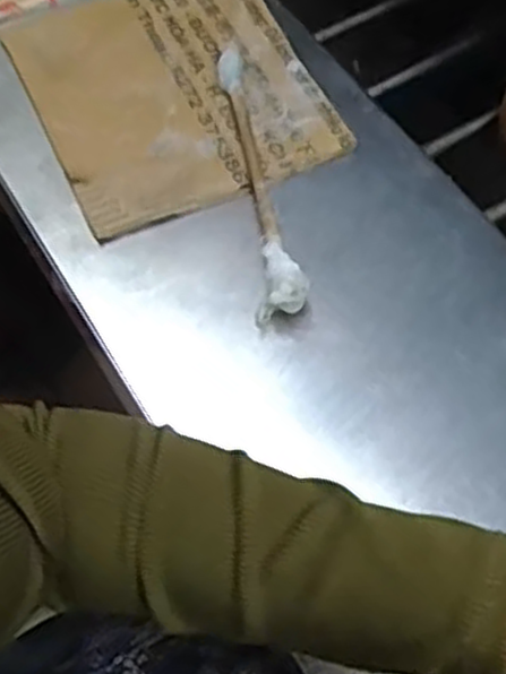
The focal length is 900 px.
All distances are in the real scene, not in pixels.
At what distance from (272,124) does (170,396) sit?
0.194 metres

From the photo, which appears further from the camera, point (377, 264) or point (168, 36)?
point (168, 36)

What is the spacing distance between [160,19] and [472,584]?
467 millimetres

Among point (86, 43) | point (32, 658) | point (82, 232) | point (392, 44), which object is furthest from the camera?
point (392, 44)

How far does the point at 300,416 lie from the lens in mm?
486

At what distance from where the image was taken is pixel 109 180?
531 mm

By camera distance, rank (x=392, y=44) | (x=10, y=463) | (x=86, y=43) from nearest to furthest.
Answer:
(x=10, y=463)
(x=86, y=43)
(x=392, y=44)

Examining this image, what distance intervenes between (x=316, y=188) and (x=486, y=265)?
4.32 inches

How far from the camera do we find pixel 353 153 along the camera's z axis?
56.6cm

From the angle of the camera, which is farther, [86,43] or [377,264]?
[86,43]

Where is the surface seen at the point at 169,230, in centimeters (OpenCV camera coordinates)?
(-5.0, -6.4, 53.5)

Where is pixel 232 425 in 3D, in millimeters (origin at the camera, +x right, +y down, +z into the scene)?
(-11, 47, 484)

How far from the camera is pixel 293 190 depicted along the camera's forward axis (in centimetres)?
54.6

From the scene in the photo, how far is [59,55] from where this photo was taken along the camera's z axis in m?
0.591

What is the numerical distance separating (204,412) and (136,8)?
304 millimetres

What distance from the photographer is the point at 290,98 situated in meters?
0.578

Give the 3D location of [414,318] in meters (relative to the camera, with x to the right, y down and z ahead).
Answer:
(0.090, -0.011, 0.511)

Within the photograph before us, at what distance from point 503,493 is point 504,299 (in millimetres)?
113

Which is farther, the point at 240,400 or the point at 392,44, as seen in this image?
the point at 392,44

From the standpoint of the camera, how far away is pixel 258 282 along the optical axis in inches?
20.14

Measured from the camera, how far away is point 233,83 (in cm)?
57.1

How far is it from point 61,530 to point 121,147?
0.288 m

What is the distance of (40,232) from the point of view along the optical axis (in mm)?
517
